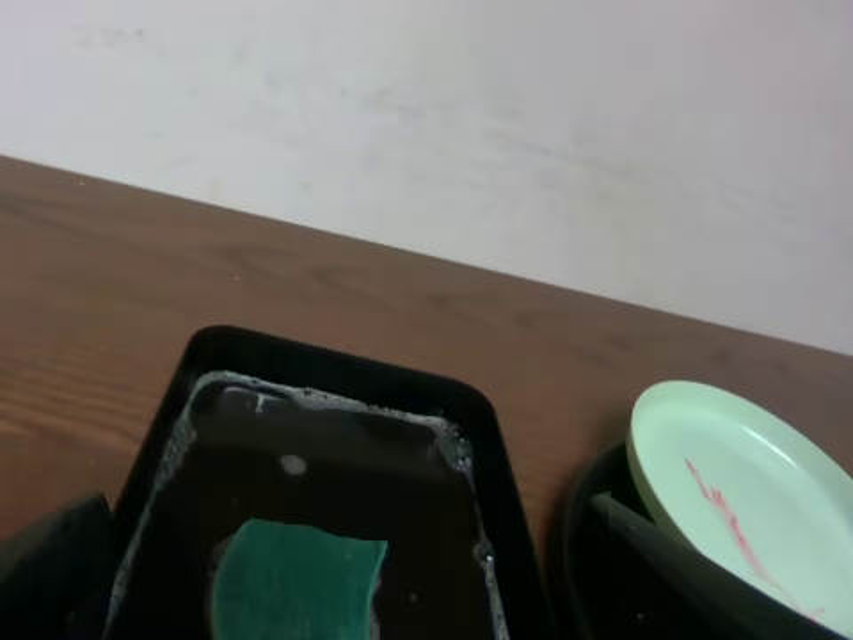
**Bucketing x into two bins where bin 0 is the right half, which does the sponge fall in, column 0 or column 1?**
column 1

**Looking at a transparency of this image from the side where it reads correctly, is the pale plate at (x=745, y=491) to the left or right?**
right

